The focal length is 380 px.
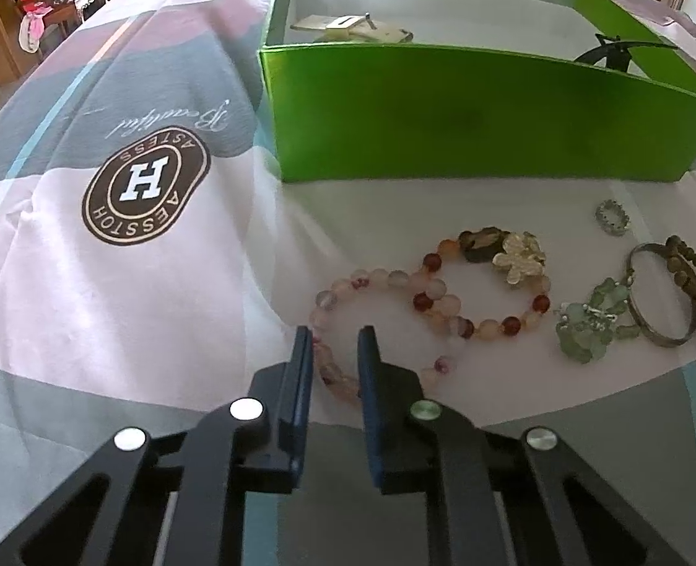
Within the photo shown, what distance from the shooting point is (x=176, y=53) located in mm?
256

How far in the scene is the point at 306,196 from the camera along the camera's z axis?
0.177 metres

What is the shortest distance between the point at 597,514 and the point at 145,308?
6.58 inches

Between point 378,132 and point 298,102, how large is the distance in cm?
3.8

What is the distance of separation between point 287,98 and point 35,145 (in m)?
0.228

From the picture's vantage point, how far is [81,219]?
0.559ft

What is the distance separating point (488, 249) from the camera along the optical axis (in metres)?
0.161

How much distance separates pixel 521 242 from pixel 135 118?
0.246 m

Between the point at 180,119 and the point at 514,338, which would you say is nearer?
the point at 514,338

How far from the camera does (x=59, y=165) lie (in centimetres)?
19.2

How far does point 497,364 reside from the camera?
13.9 centimetres

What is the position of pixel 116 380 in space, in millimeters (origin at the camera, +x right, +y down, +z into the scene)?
(-93, 42, 131)

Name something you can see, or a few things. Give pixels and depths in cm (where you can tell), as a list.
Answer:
- pink bead bracelet [376,281]
- green box [482,126]: 15.4 cm

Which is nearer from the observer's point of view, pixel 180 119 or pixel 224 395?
pixel 224 395

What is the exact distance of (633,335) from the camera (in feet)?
0.469

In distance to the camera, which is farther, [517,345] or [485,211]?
[485,211]

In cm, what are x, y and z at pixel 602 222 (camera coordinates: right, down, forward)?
(14.1, -2.9, 17.4)

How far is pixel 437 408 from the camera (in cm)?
8.2
